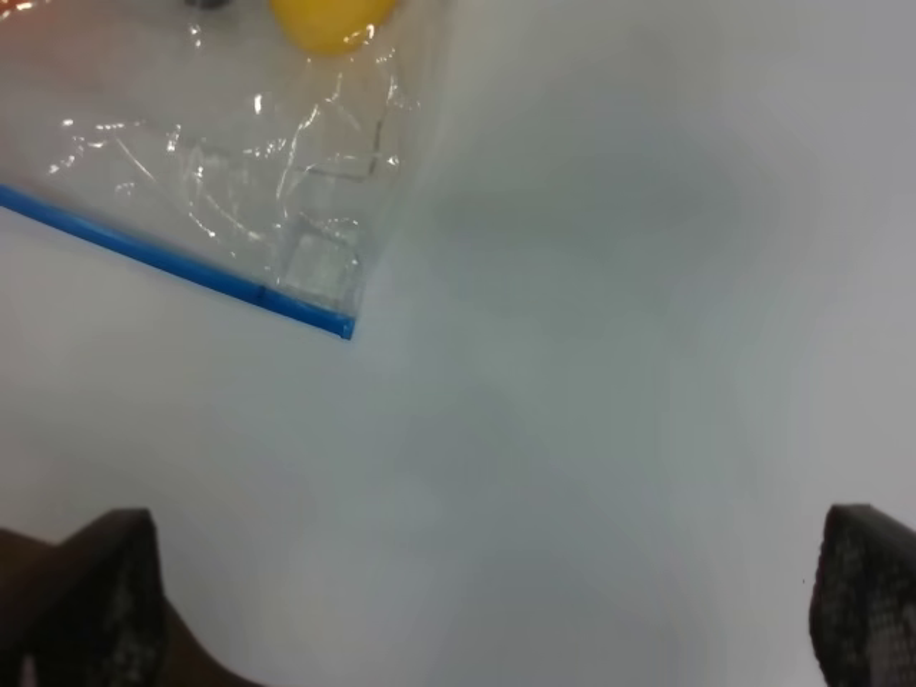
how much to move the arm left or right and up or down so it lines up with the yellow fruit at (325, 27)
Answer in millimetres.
left 66, then up 57
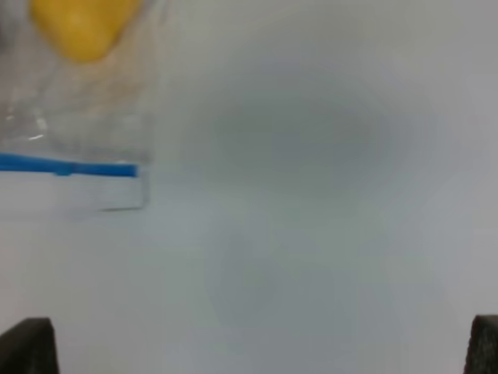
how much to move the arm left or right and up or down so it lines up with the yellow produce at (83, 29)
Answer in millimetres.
left 132, then up 47
